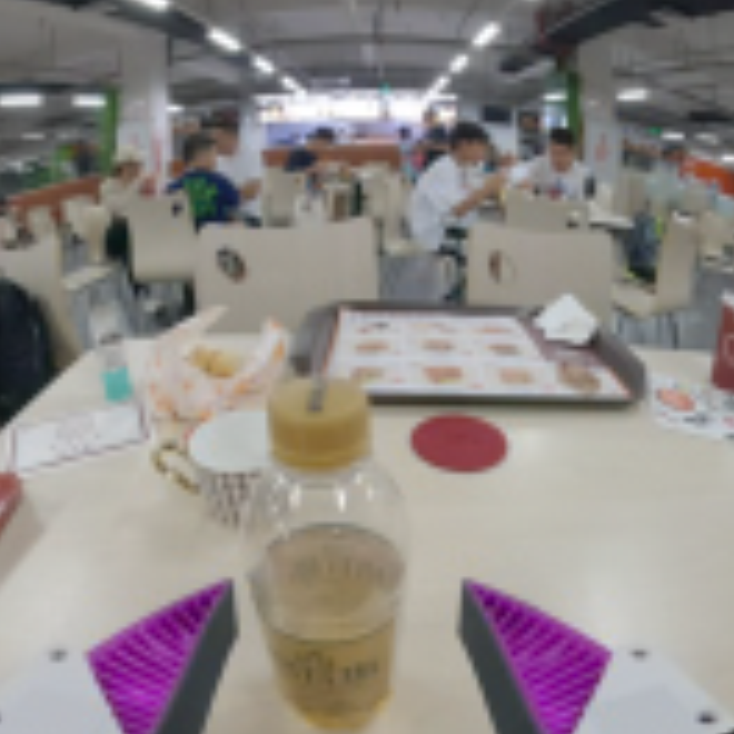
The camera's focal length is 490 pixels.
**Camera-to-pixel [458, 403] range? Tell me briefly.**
Approximately 19.8 in.

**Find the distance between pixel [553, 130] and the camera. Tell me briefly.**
Estimated at 101.0 in.

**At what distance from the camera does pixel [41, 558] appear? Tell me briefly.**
Roughly 11.2 in.

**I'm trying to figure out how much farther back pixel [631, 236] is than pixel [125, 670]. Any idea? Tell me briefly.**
Around 89.9 in deeper.

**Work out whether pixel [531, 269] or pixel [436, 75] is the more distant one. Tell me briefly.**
I'd go with pixel [436, 75].

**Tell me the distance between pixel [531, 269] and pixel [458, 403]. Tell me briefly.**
My estimate is 20.0 in.

